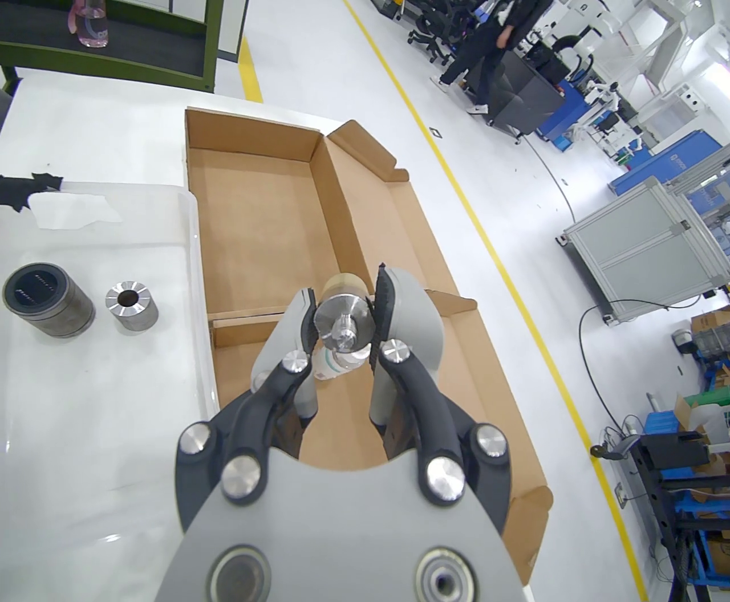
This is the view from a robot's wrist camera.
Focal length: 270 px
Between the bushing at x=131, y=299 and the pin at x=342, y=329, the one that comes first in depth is the pin.
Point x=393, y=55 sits 2.742 meters from the camera.
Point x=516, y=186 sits 2.722 meters from the camera.
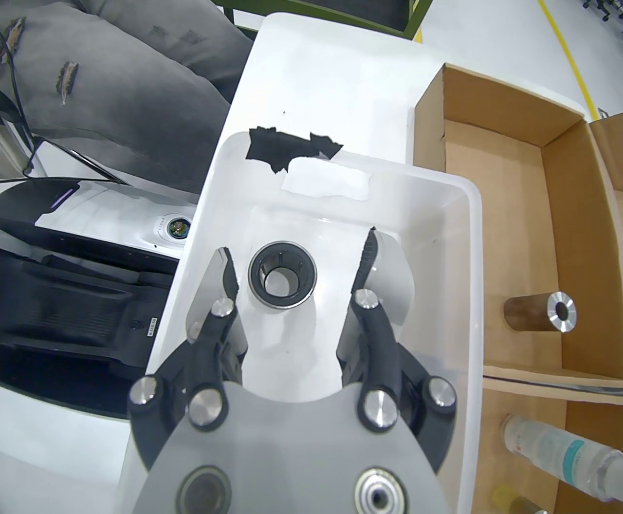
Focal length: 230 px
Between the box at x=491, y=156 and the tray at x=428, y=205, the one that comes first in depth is the tray.
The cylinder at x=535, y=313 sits 0.216 meters from the camera.
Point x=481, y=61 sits 1.307 meters from the camera.
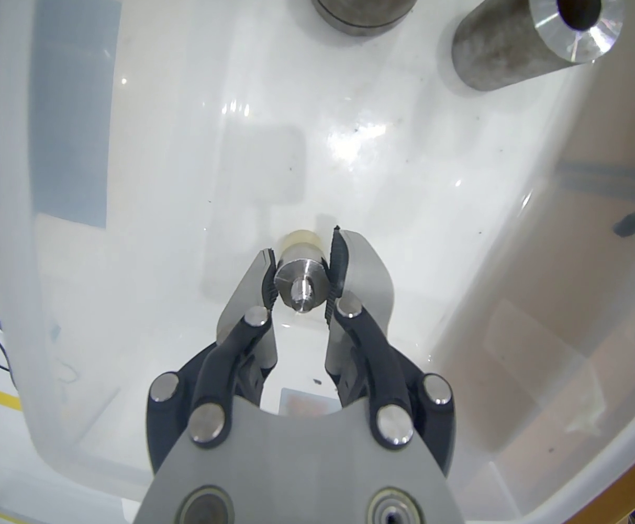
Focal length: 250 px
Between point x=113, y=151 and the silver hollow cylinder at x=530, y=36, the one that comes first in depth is the silver hollow cylinder at x=530, y=36.
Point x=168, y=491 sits 0.047 meters from the camera.
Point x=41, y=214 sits 0.135 meters from the camera.
